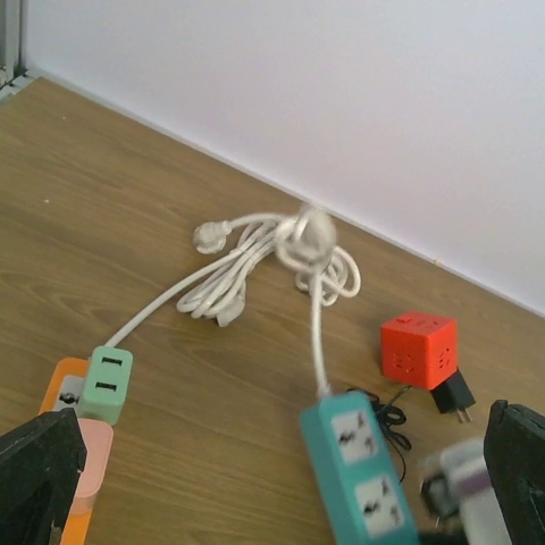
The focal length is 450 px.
**Question:** If a waterline drawn on the image rose steadily from its bottom edge, which of the teal power strip at (368, 511) or the black plug at (452, 394) would it reach first?
**Answer:** The teal power strip.

**Question:** Would the teal power strip at (368, 511) be in the half of this photo touching the neighbouring image if the neighbour went on the left?
**Answer:** No.

**Question:** If someone pokes the left side of the teal power strip at (368, 511) from the camera's perspective, does it slide closer or farther with respect to the black plug at (452, 394)?
**Answer:** Closer.

**Question:** If an editor dragged the two together until they overlapped, respecting occlusion by depth, which of the teal power strip at (368, 511) or the black plug at (452, 394) would get covered?
**Answer:** The black plug.

